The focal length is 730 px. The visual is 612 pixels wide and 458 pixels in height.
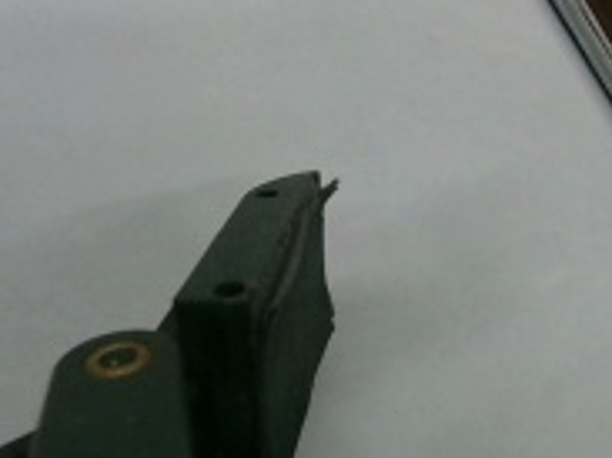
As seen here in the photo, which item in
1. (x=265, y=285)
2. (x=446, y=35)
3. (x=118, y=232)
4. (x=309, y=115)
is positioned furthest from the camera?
(x=446, y=35)

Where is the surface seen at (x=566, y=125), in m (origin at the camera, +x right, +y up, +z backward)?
(0.064, 0.025, -0.170)

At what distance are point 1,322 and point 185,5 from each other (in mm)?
72

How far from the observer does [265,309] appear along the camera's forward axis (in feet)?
0.240

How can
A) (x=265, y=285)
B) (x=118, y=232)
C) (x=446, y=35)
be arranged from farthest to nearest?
(x=446, y=35), (x=118, y=232), (x=265, y=285)

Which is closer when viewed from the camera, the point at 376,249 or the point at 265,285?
the point at 265,285

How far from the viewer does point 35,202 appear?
0.123 m

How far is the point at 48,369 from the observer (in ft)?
0.367

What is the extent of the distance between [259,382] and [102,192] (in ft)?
0.214

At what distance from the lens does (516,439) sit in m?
0.127

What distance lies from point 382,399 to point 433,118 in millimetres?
64

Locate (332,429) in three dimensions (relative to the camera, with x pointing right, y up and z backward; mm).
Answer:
(5, -32, -119)

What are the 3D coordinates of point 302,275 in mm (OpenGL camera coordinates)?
(0, -5, -86)

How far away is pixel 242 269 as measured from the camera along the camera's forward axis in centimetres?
7.6

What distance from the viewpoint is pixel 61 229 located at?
122mm

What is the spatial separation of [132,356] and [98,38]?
86 mm

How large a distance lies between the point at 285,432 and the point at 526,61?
0.129 metres

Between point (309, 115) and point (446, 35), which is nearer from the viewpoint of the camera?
point (309, 115)

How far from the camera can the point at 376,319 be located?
0.130 metres

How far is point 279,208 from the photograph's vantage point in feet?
0.296

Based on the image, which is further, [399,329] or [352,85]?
[352,85]

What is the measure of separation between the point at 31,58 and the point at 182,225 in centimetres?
4.1

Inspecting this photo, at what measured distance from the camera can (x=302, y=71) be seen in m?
0.152
